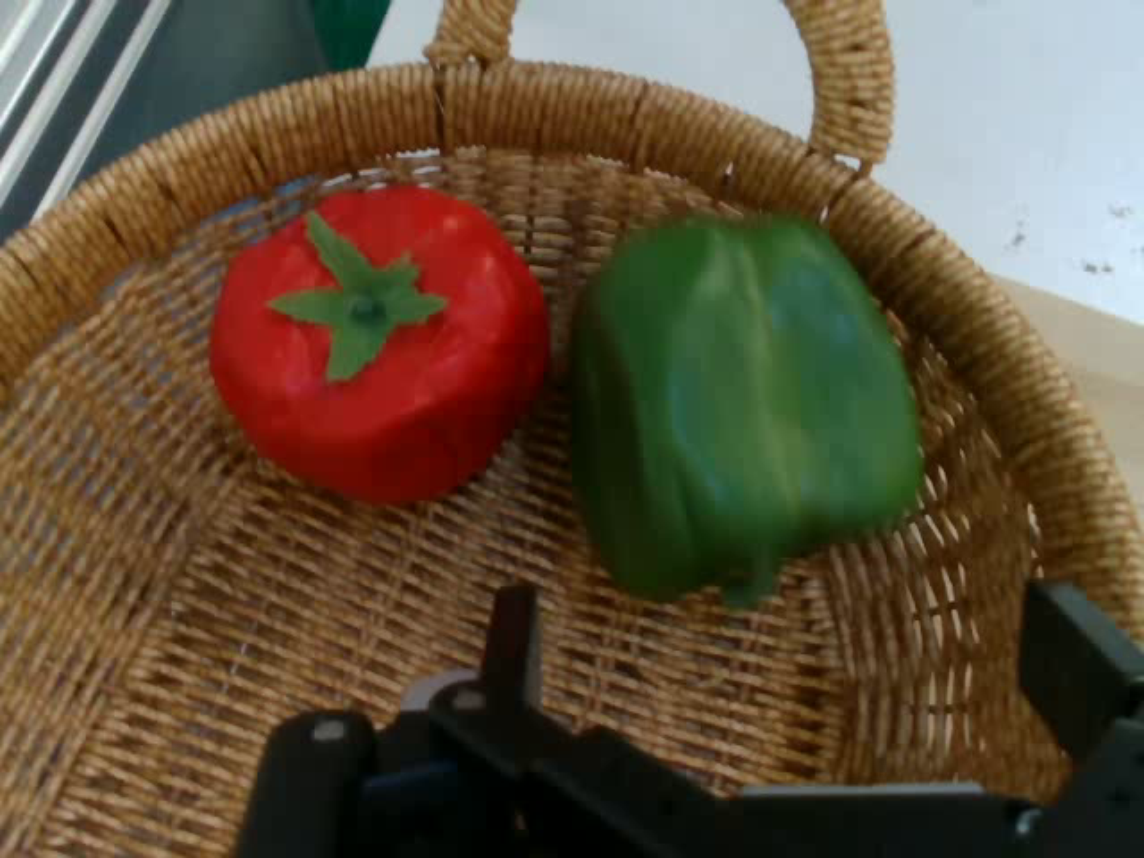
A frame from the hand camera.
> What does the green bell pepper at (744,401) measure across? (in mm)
73
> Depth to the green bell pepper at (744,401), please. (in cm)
21.4
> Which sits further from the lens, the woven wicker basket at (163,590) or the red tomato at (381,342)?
woven wicker basket
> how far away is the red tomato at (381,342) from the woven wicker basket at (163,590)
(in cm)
9.7
